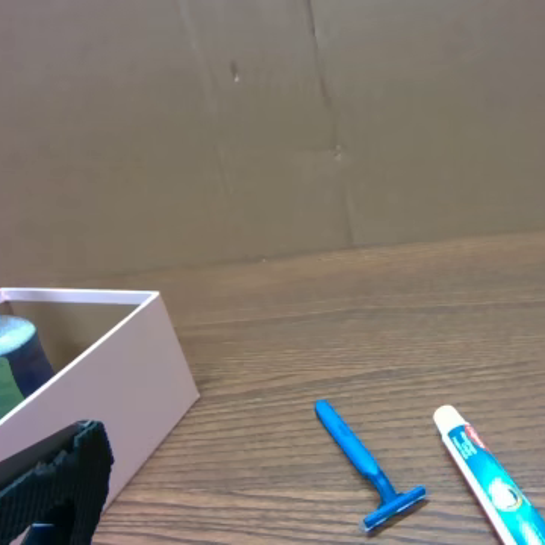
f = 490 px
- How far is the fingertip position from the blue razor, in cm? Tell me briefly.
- Around 21.5 cm to the blue razor.
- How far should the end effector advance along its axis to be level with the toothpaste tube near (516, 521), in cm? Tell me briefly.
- Approx. 10.3 cm.
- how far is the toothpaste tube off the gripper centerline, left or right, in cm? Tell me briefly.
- 9.2 cm to the right.
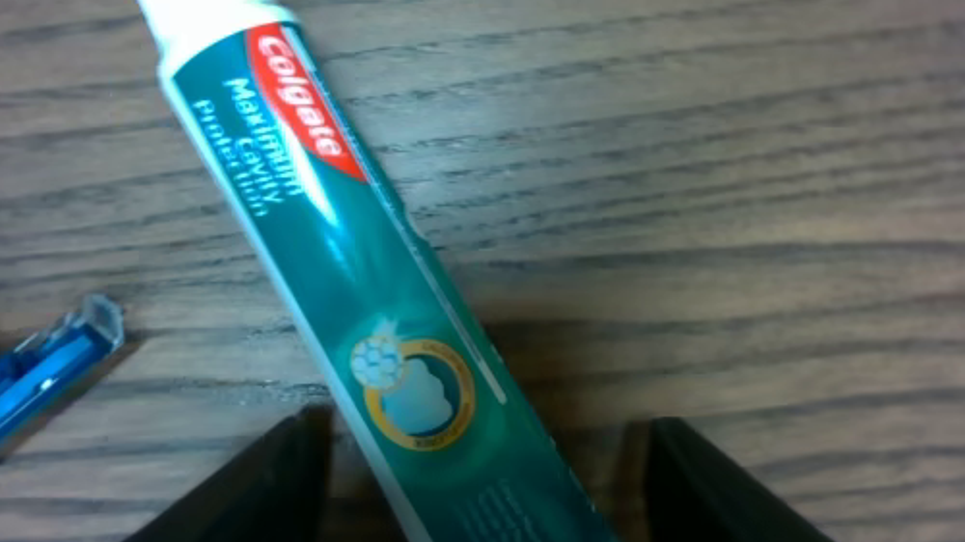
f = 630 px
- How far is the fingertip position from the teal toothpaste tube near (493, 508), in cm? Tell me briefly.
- Around 1.1 cm to the teal toothpaste tube.
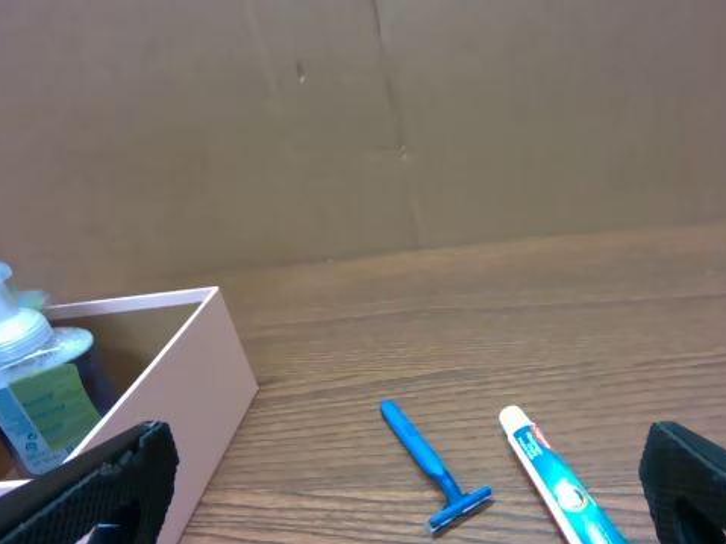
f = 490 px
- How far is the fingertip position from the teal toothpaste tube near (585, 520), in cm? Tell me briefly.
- Around 20.3 cm to the teal toothpaste tube.
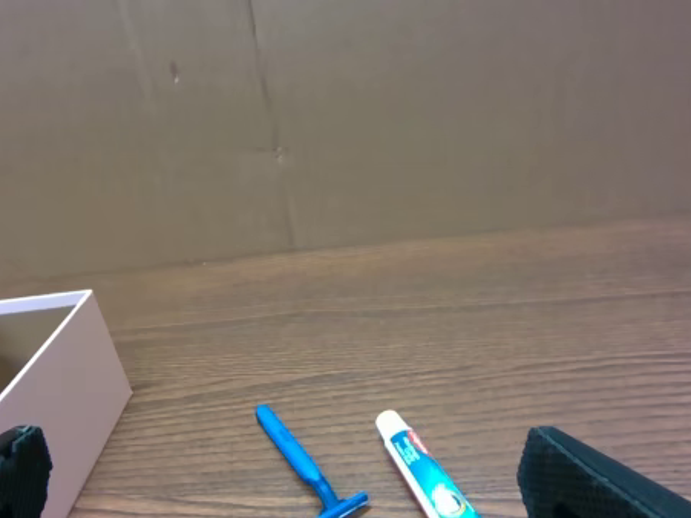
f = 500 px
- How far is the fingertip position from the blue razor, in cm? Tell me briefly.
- Around 21.5 cm to the blue razor.
